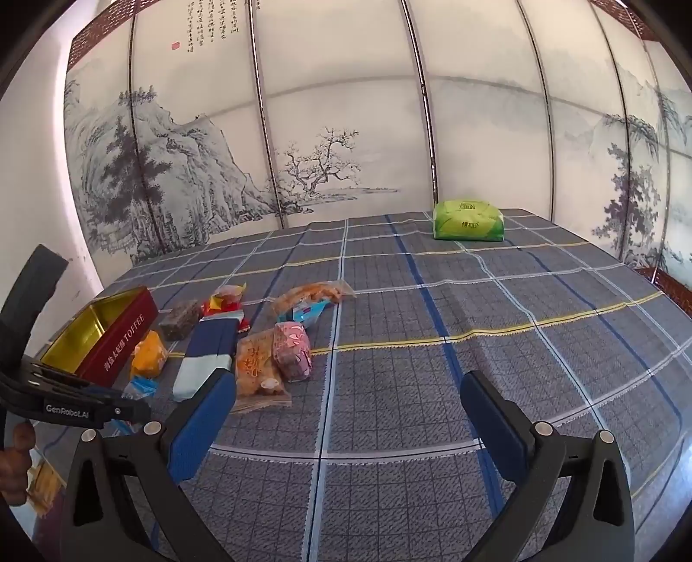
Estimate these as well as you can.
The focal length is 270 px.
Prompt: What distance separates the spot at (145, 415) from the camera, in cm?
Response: 15.8

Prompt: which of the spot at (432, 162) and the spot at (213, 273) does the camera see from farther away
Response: spot at (432, 162)

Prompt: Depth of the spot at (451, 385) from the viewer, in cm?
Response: 18.6

